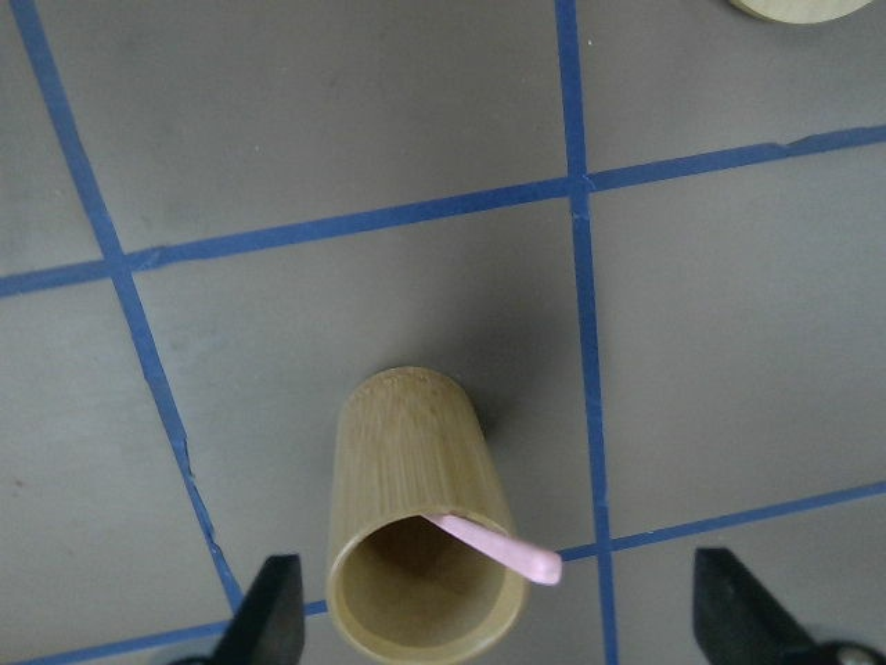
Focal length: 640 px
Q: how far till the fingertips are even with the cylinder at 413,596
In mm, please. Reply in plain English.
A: The approach-axis offset between the TCP and the cylinder at 413,596 is 135 millimetres.
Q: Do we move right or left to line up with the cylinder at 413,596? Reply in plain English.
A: Aligning the TCP with the cylinder at 413,596 requires a shift to the left.
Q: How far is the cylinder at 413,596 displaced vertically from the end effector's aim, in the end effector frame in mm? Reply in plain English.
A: In the tool frame, the up-or-down offset from the tool line to the cylinder at 413,596 is 78 millimetres down.
